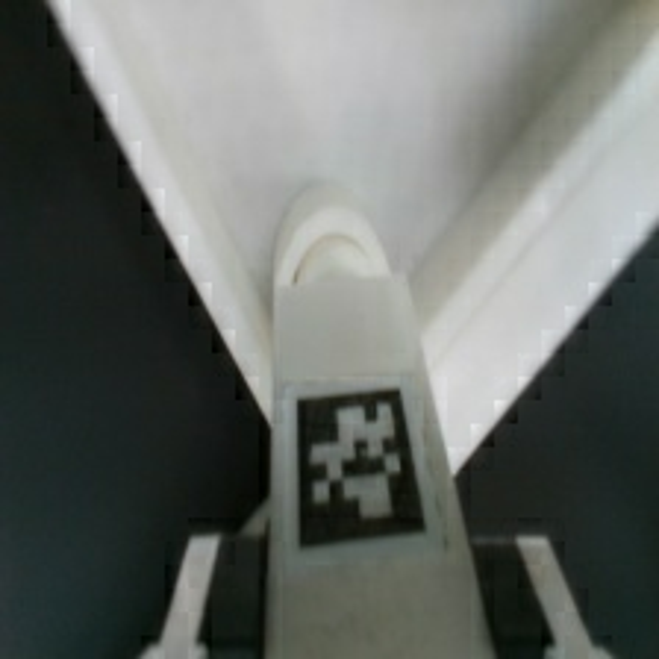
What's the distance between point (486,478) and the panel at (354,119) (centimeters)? 9.0 centimeters
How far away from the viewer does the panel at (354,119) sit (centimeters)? 14.3 centimeters
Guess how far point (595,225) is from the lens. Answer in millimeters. 129 millimeters
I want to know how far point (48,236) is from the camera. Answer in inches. 5.5 inches
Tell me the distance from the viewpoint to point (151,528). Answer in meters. 0.162 meters
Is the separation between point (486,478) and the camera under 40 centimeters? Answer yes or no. yes
